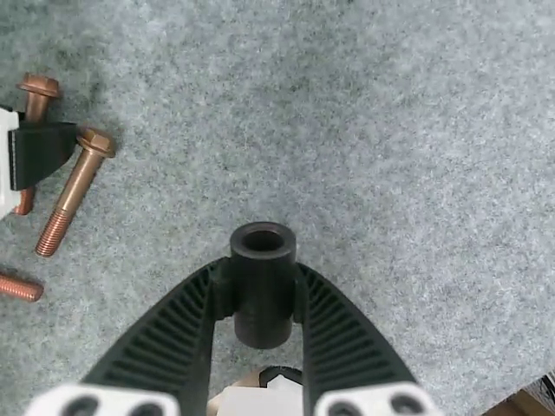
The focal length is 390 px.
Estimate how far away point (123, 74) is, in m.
0.214
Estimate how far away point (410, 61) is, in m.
0.215
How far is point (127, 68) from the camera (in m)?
0.214
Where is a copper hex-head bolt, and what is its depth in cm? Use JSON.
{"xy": [97, 143], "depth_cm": 20.5}
